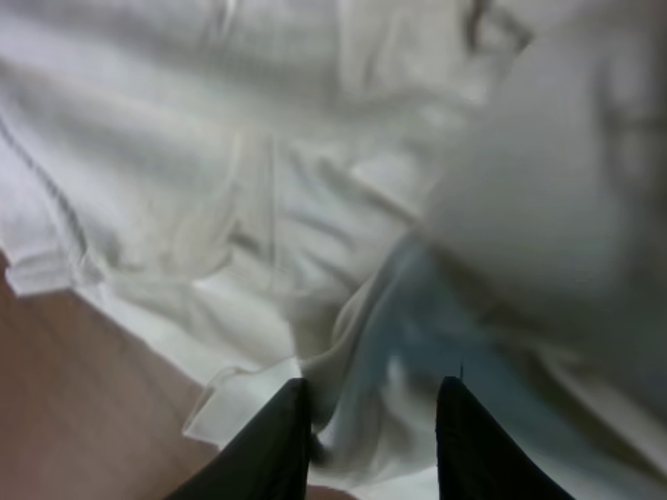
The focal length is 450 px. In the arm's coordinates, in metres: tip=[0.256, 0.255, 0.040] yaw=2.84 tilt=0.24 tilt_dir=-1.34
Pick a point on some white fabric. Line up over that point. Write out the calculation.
White fabric: pixel (281, 181)
Spot straight below the gripper: (388, 348)
Offset right in the image ≈ -0.032 m
Offset up in the image ≈ 0.045 m
Image right, in the arm's axes = (cos(yaw), sin(yaw)) = (cos(2.84), sin(2.84)) = (-0.955, 0.297)
Image up, in the arm's axes = (-sin(yaw), cos(yaw)) = (-0.297, -0.955)
Move = offset right × image right + offset up × image up = -0.032 × (-0.955, 0.297) + 0.045 × (-0.297, -0.955) = (0.017, -0.052) m
Target = tip + move = (0.256, 0.255) + (0.017, -0.052) = (0.273, 0.203) m
Length of the move = √(0.017² + (-0.052)²) = 0.055 m
Lined up to begin with (within 0.02 m)? 0.055 ≥ 0.02, so no
